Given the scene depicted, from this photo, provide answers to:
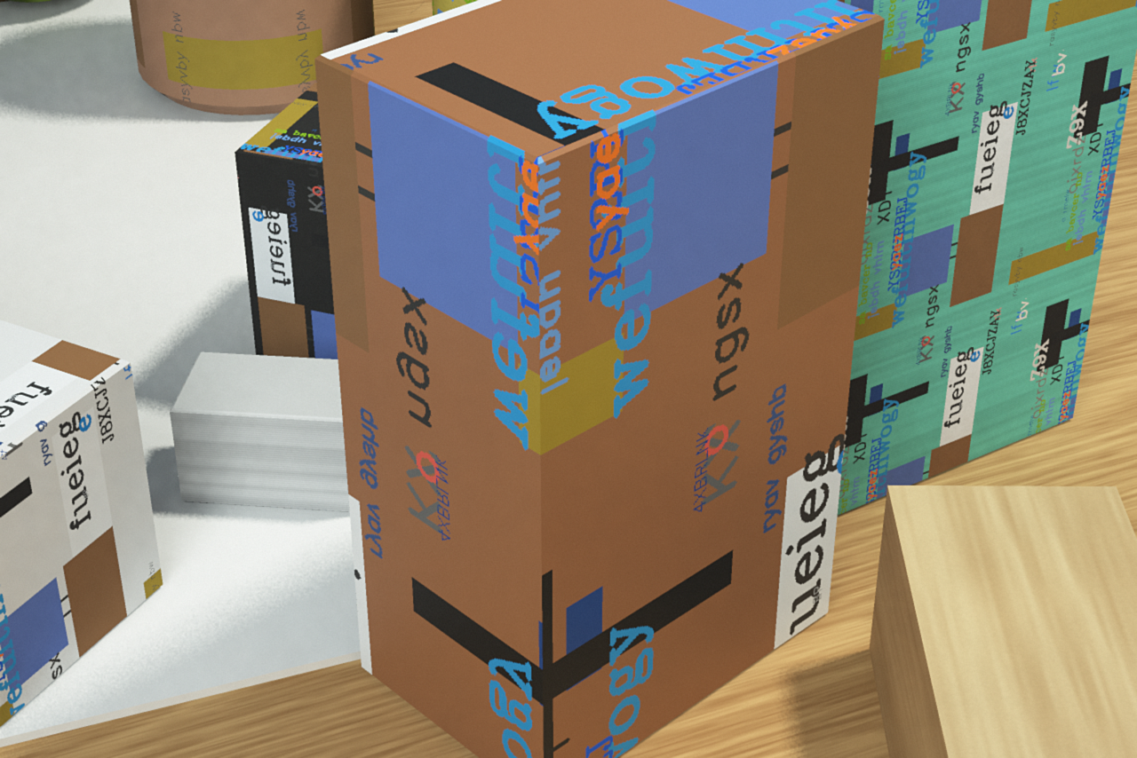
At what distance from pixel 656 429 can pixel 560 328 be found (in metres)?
0.042

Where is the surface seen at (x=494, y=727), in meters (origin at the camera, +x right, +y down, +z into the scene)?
(-0.016, 0.073, 0.401)

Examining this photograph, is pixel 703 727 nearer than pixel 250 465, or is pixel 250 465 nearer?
pixel 703 727

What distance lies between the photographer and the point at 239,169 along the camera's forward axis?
49.6 cm

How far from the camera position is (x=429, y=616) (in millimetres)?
403

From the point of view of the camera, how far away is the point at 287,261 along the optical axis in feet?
1.660

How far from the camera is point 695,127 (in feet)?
1.125

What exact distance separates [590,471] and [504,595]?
0.034 m

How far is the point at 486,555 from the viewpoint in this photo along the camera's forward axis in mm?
377

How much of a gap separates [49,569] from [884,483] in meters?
0.208

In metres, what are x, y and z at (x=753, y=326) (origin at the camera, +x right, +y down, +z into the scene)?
(0.037, -0.011, 0.381)

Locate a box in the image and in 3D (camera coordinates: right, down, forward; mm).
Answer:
(593, 349), at (5, -5, 348)

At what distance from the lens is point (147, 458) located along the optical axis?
0.502 meters

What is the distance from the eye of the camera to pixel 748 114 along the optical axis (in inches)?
13.87

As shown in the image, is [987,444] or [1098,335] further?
[1098,335]

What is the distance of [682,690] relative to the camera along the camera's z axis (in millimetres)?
419

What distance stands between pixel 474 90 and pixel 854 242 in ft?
0.318

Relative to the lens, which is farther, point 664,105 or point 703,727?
point 703,727
